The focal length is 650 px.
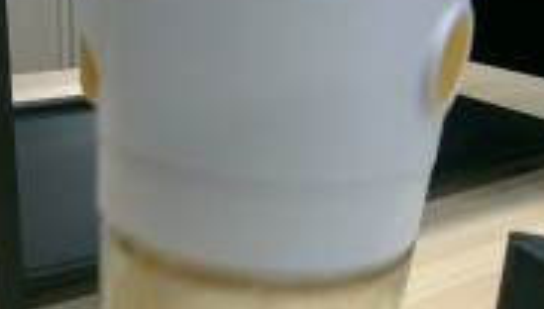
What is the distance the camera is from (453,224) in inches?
12.83

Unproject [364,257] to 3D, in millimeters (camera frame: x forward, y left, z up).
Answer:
(104, -14, -16)

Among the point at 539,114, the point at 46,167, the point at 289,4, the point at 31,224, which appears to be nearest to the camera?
the point at 289,4

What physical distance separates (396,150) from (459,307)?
17.0cm

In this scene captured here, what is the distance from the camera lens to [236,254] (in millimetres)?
97

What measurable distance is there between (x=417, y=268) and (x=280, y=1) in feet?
0.692

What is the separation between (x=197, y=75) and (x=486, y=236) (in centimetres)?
25.7

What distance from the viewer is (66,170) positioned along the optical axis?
12.47 inches

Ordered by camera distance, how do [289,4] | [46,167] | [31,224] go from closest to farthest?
[289,4], [31,224], [46,167]

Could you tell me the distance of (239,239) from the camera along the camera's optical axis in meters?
0.096

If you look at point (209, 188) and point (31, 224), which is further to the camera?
point (31, 224)

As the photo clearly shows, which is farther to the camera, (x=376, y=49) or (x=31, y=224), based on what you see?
(x=31, y=224)

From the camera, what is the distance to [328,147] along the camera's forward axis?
0.307 ft

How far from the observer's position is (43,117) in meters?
0.390

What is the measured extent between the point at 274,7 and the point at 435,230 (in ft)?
0.815

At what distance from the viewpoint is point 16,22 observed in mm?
1562

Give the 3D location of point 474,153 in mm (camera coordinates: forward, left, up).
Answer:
(400, -115, -1)

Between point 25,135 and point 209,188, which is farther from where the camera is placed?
point 25,135

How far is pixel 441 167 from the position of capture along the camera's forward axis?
14.54 inches

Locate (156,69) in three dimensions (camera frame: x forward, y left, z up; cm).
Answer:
(9.2, 1.7, 1.2)

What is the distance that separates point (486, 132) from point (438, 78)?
0.362 m

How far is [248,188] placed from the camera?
3.70 inches

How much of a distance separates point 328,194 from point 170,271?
0.090 feet
